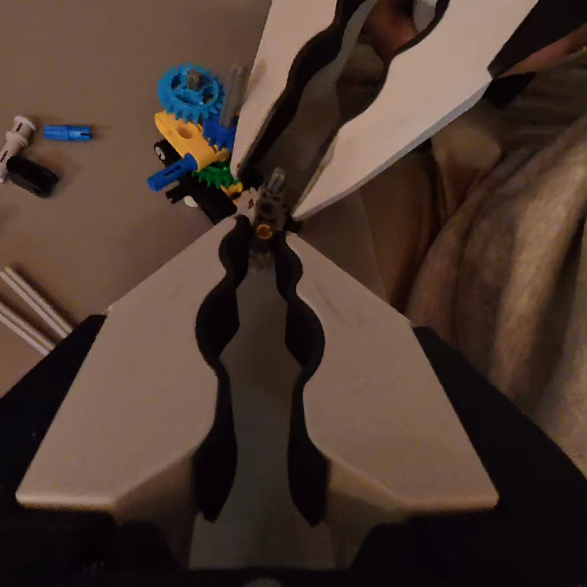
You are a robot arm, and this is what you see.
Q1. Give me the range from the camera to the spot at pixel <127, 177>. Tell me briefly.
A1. Looking through the camera, the spot at pixel <127, 177> is about 176 millimeters away.

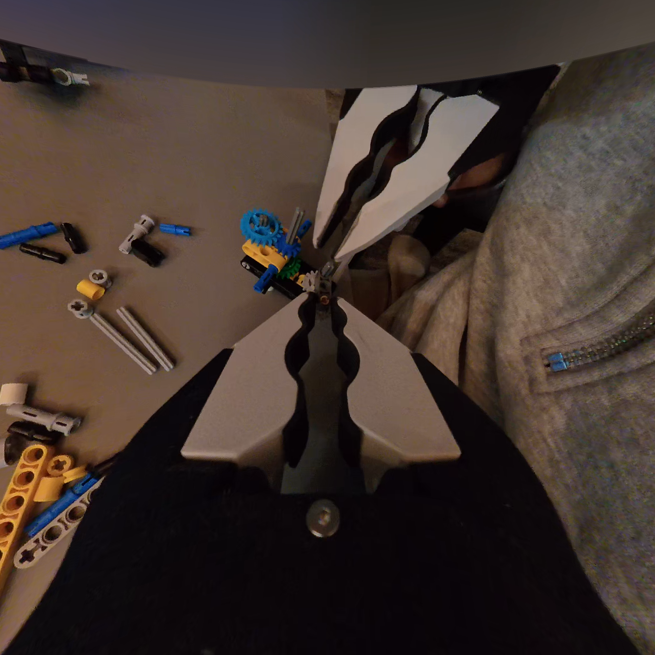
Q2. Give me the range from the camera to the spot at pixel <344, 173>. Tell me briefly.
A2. Looking through the camera, the spot at pixel <344, 173> is about 139 millimeters away.

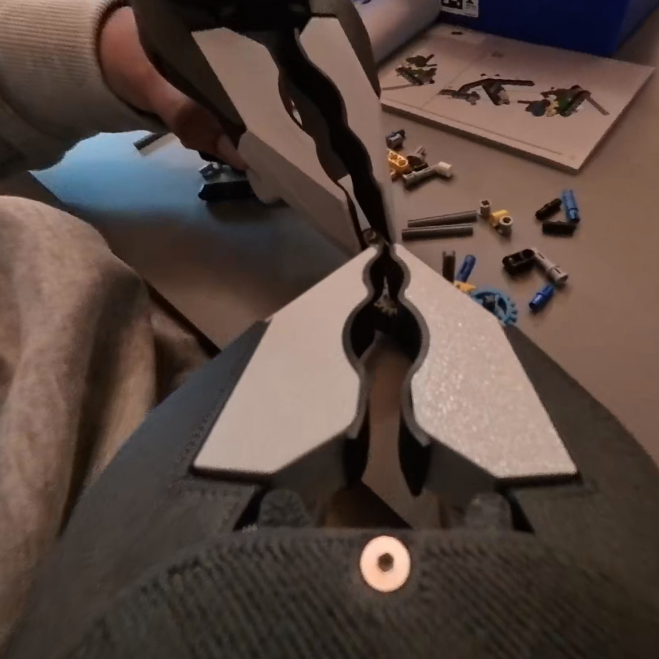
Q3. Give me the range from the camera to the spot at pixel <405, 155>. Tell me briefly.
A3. Looking through the camera, the spot at pixel <405, 155> is about 256 millimeters away.

